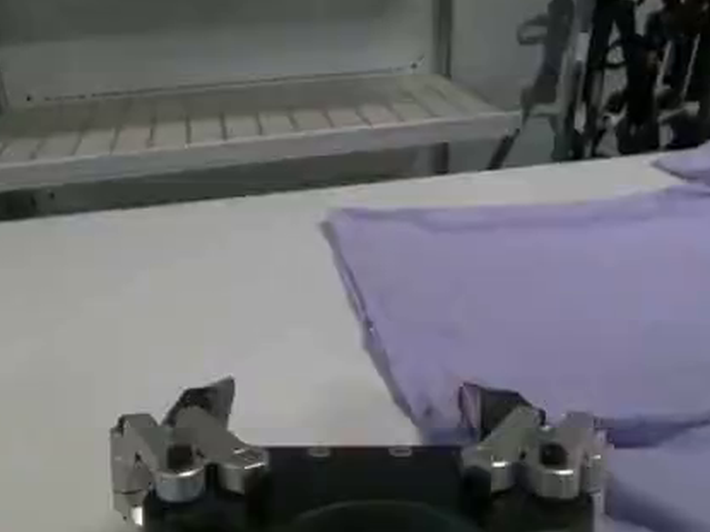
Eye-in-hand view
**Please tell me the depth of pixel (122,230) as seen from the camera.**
Somewhere near 45.2 cm.

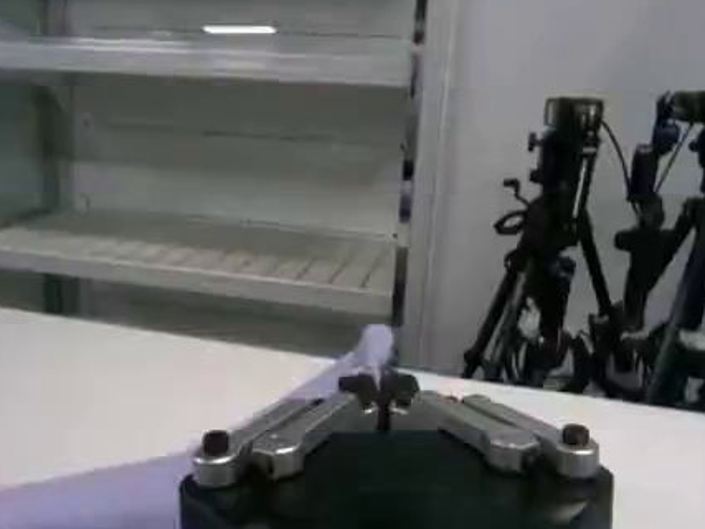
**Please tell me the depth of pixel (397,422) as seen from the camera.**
Somewhere near 17.8 cm.

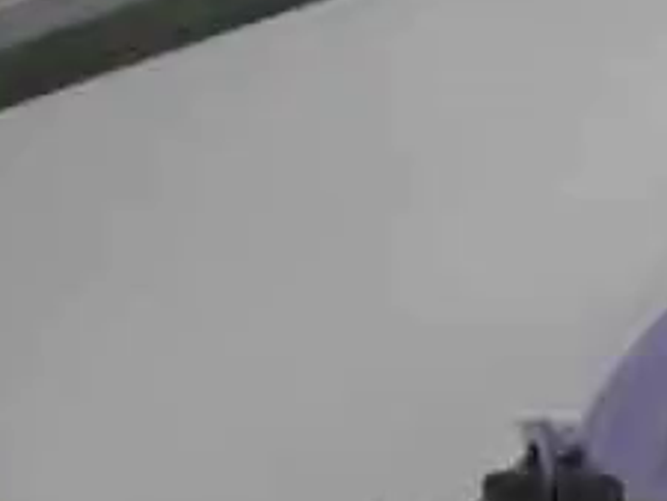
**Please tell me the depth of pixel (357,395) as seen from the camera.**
Somewhere near 34.4 cm.

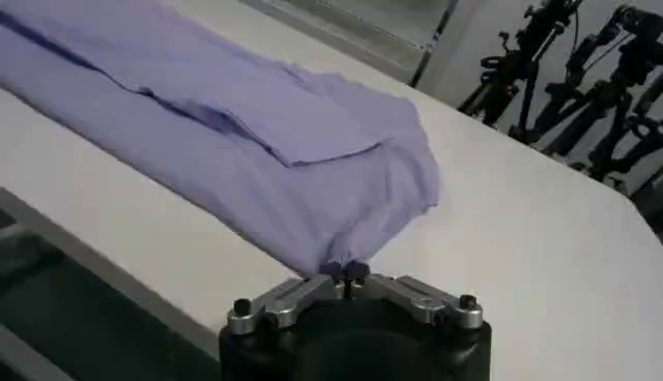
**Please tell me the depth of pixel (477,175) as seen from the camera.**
Somewhere near 44.7 cm.

